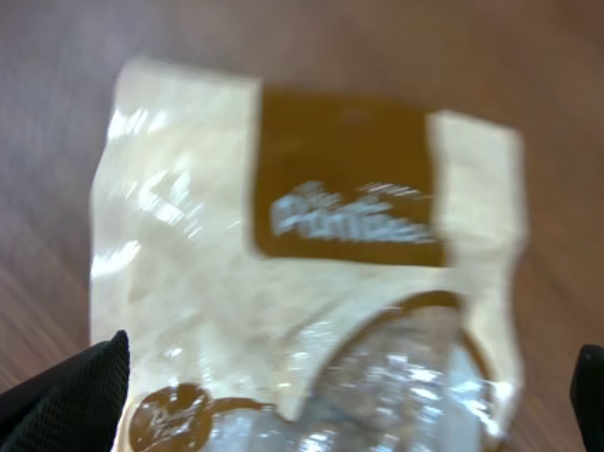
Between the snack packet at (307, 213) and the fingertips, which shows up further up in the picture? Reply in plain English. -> In the picture, the snack packet at (307, 213) appears further up.
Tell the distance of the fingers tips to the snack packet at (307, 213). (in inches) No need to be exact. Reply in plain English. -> The distance separating the snack packet at (307, 213) from the fingertips is 3 in.
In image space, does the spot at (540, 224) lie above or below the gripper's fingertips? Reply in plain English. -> The spot at (540, 224) appears above the gripper's fingertips in the shot.
